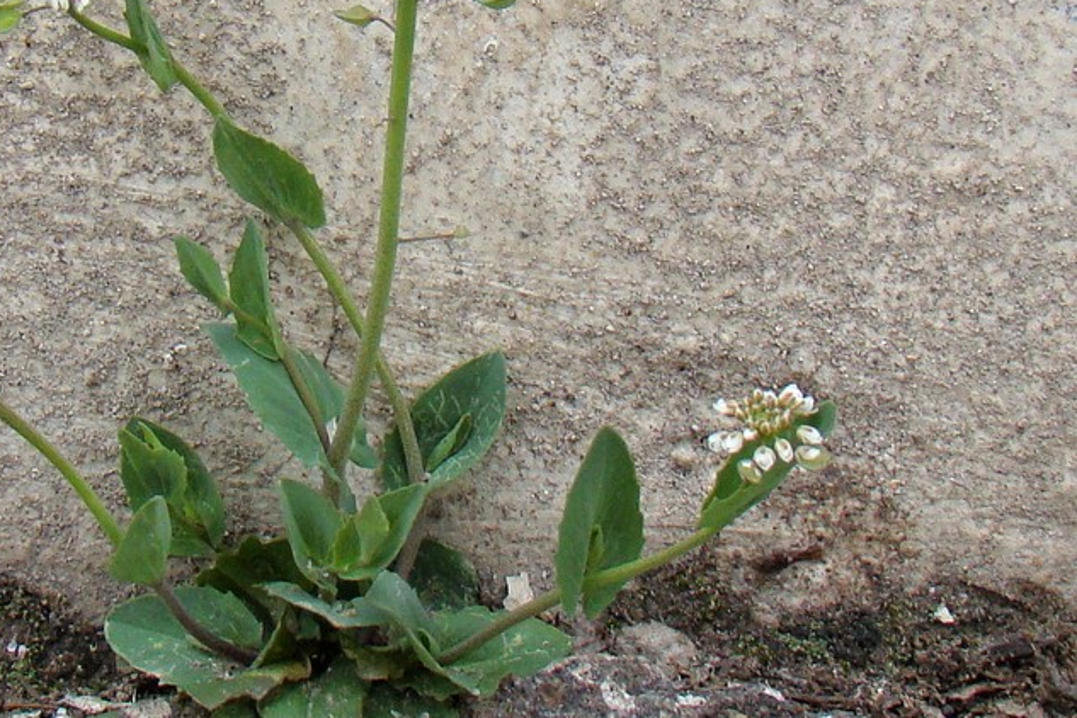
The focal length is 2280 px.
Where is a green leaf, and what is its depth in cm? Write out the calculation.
Location: (598, 524)
Endpoints: (582, 609), (613, 431)
Size in the image = √((613 - 582)² + (609 - 431)²) = 181 px
Actual size ≈ 2.0 cm
Distance from the camera = focal length · actual size / size in the image = 2280 · 2.0 / 181 = 25.2 cm
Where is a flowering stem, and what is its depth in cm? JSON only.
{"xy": [395, 87], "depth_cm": 25.7}
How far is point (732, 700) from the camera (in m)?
0.289
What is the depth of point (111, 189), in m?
0.295
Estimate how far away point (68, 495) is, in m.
0.301
